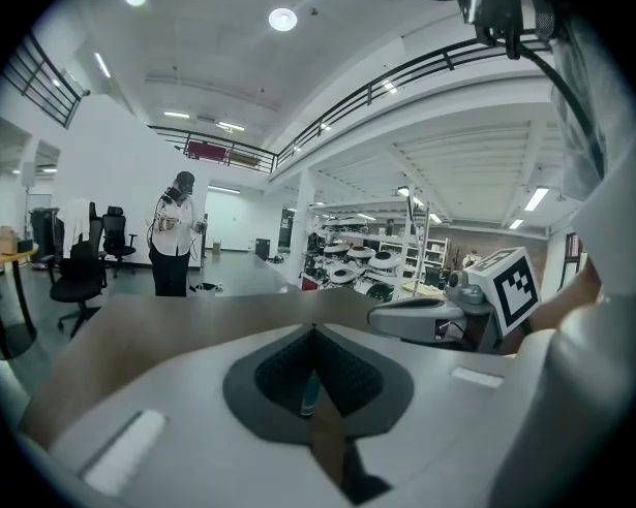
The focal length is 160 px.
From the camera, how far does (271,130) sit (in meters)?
5.42

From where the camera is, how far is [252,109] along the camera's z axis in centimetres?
446.2

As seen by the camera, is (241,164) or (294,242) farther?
(241,164)

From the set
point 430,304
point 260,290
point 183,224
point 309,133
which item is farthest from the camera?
point 309,133

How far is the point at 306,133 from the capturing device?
3.53 metres

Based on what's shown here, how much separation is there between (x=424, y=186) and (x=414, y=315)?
370.5 centimetres

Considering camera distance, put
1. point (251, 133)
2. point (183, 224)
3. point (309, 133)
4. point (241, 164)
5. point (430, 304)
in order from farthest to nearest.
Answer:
1. point (251, 133)
2. point (241, 164)
3. point (309, 133)
4. point (183, 224)
5. point (430, 304)

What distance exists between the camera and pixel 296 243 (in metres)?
2.96

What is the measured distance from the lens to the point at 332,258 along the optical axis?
223.8 cm

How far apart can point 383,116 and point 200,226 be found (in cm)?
230.7

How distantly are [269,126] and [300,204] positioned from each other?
5741 mm

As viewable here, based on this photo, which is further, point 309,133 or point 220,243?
point 220,243

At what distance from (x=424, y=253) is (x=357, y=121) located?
184.4cm

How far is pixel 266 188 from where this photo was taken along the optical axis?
15.193 feet

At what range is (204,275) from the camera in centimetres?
260.1

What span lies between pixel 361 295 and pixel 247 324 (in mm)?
641

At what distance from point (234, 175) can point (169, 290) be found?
3.99 m

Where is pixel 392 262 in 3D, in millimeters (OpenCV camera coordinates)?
(772, 93, 1537)

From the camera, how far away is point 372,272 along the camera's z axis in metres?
1.64

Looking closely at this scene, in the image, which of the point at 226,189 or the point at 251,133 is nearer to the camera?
the point at 226,189

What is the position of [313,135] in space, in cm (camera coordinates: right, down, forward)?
(-7.8, -269.8, 303.2)

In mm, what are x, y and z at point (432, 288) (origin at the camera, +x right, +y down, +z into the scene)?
(1915, 586, 2261)

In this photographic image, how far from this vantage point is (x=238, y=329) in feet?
1.30
